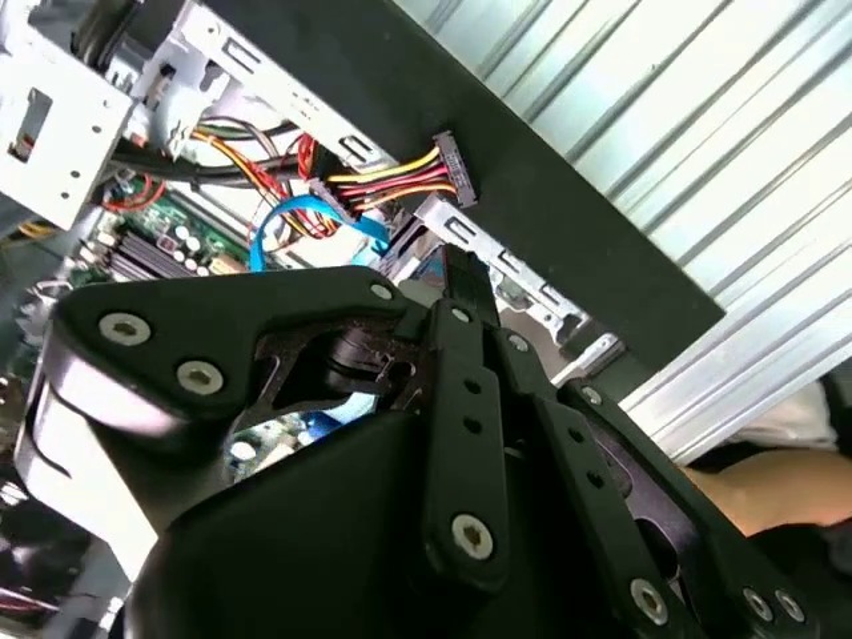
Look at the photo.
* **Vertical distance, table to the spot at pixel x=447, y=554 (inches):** 12.2
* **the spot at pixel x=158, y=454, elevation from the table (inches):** 11.6
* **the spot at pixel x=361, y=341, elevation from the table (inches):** 10.0
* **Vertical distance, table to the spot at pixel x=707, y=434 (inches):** 0.0
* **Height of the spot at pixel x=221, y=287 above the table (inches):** 10.5
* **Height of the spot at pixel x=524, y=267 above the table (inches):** 6.6
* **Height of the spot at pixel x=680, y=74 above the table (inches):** 0.0
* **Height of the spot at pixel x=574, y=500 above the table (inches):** 11.6
